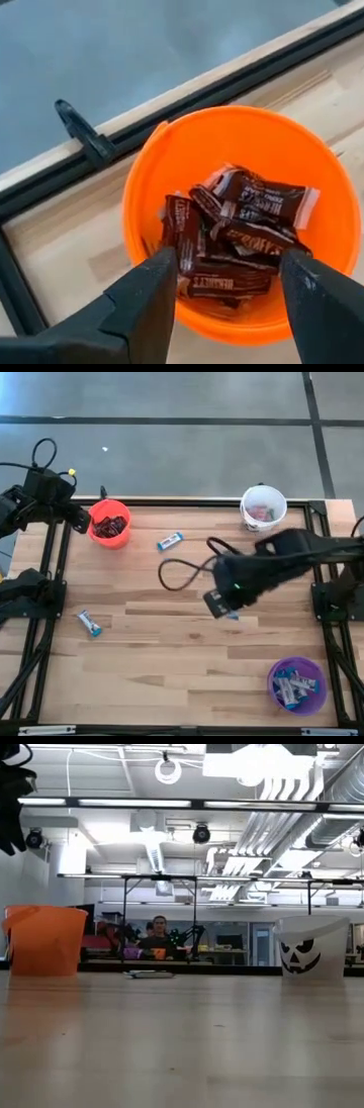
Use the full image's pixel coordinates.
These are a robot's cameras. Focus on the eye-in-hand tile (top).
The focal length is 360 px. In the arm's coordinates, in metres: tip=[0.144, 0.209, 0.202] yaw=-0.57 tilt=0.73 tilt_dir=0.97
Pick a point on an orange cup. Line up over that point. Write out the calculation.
Orange cup: at (244, 218)
Going straight down, the gripper lands at: (208, 315)
Error right in the image ≈ 0.025 m
Error up in the image ≈ 0.067 m
Image right, in the arm's axes = (cos(yaw), sin(yaw)) = (cos(-0.57), sin(-0.57)) = (0.842, -0.540)
Image up, in the arm's axes = (-sin(yaw), cos(yaw)) = (0.540, 0.842)
Move = error right × image right + error up × image up = 0.025 × (0.842, -0.540) + 0.067 × (0.540, 0.842) = (0.057, 0.043) m
Goal = tip + move = (0.144, 0.209) + (0.057, 0.043) = (0.201, 0.252) m
Length of the move = √(0.057² + 0.043²) = 0.071 m
Lined up before the move (within 0.02 m)? 0.071 ≥ 0.02, so no
